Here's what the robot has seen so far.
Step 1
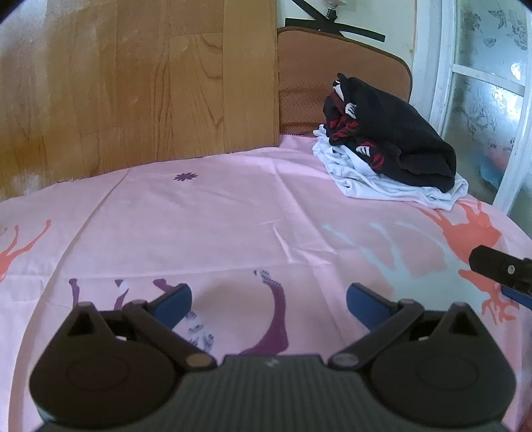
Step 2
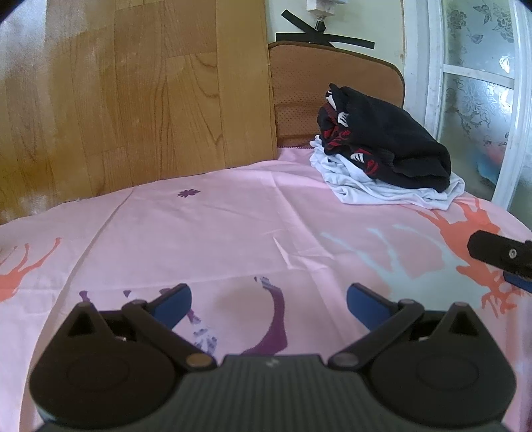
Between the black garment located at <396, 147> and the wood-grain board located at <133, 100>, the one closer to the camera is the black garment.
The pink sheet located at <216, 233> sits 0.253 m from the camera.
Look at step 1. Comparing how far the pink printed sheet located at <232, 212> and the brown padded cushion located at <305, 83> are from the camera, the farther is the brown padded cushion.
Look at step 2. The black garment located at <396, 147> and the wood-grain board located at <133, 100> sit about 0.391 m from each other.
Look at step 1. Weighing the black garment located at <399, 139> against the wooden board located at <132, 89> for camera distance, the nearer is the black garment.
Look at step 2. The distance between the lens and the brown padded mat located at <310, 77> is 0.386 m.
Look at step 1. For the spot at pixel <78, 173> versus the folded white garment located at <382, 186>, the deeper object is the spot at pixel <78, 173>.
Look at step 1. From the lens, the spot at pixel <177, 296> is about 0.115 m away.
